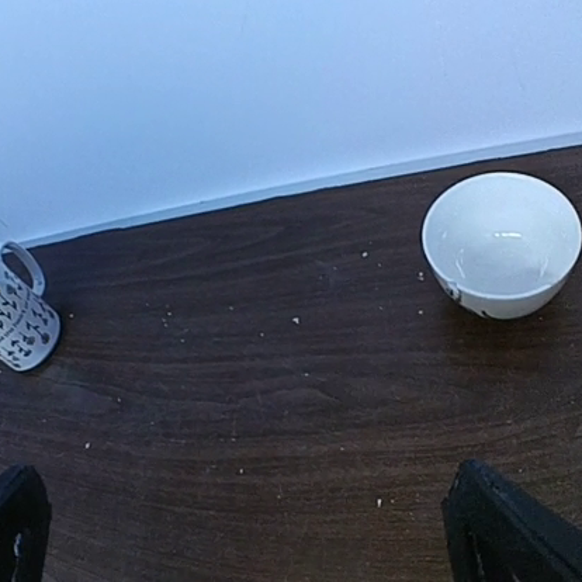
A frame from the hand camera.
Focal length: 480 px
Q: With x growing to the right, is centre_x minus the white bowl @ <502, 234>'s x less than zero? Format: JSON
A: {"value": "yes"}
Q: The white bowl @ <502, 234> gets reached by a sideways scan starting at the image centre if the scan goes which way, right or left? Format: JSON
A: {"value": "right"}
